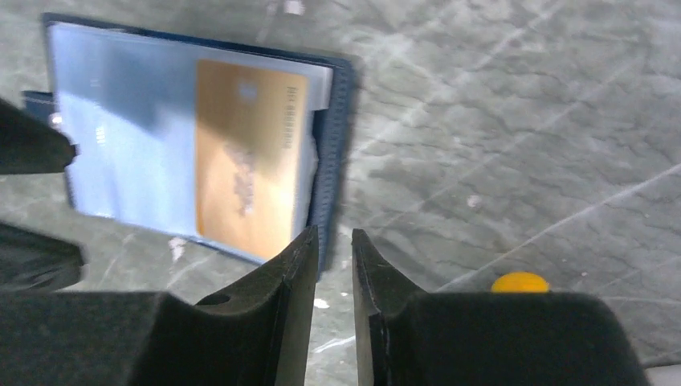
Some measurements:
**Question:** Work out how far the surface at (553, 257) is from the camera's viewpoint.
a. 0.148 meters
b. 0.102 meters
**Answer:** a.

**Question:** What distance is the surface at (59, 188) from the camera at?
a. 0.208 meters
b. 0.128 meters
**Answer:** a.

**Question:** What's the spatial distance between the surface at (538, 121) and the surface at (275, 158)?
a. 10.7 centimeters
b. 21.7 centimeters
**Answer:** a.

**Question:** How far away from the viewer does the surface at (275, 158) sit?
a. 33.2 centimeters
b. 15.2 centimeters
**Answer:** b.

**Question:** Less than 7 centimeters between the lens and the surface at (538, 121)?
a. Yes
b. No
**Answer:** b.

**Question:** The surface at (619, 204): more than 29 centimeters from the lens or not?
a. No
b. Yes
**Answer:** a.

